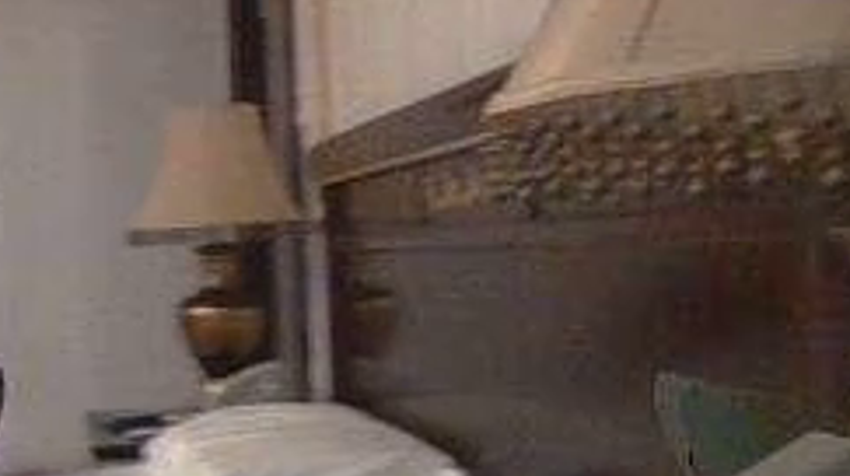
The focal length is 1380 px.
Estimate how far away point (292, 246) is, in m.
3.446
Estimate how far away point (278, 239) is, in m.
3.486
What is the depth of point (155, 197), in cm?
321.5
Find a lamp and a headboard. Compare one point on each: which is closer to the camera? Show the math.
Lamp: pixel (218, 194), depth ~ 312.3 cm
Headboard: pixel (512, 334), depth ~ 173.8 cm
Compare the depths: 173.8 < 312.3
Closer to the camera: headboard
